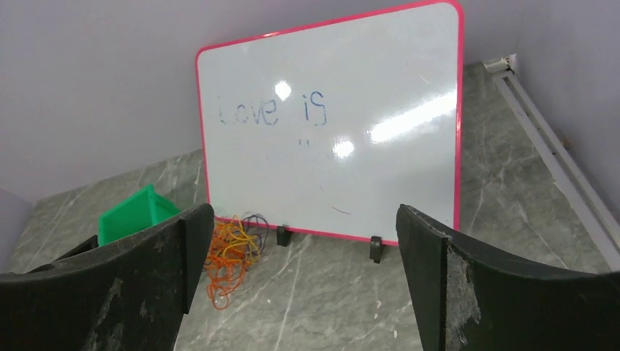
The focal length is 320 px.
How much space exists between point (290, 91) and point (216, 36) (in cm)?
17.0

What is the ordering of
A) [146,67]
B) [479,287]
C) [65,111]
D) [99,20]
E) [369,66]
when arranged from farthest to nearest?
[65,111]
[146,67]
[99,20]
[369,66]
[479,287]

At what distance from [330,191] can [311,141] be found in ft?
0.250

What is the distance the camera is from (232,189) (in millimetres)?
546

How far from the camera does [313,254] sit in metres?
0.494

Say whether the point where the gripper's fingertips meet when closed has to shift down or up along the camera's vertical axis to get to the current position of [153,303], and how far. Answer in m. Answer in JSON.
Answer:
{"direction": "down", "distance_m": 0.021}

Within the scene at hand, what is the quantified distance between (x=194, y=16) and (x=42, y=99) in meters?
0.355

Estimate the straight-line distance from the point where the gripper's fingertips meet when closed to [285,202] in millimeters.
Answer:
351

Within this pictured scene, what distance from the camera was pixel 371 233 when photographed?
0.436 m

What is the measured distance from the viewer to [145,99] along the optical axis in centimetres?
60.4

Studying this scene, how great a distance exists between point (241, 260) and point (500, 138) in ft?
1.500

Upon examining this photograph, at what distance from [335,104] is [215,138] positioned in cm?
23.4

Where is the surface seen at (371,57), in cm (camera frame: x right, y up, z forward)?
(7.1, 14.7, 39.9)

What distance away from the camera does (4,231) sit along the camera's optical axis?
0.760m

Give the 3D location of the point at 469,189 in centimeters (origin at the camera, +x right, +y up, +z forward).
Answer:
(22.7, -2.3, 46.7)

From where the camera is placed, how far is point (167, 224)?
0.117 meters

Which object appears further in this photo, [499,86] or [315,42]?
[499,86]

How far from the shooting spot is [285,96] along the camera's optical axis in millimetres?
468

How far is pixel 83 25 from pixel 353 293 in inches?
22.48

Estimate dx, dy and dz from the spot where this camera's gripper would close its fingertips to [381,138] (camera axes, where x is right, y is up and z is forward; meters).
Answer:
(0.090, 0.064, 0.260)

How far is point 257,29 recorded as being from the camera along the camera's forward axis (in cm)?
51.1

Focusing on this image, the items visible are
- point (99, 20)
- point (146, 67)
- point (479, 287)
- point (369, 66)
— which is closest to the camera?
point (479, 287)

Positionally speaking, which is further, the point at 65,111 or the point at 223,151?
the point at 65,111

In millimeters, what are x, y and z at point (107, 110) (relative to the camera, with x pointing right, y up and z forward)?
(-407, 124, 615)

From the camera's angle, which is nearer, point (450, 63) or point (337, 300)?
point (450, 63)

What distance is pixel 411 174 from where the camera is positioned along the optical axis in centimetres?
39.8

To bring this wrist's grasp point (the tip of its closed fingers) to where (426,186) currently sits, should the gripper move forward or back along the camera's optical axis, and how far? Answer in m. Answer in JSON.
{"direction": "forward", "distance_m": 0.242}
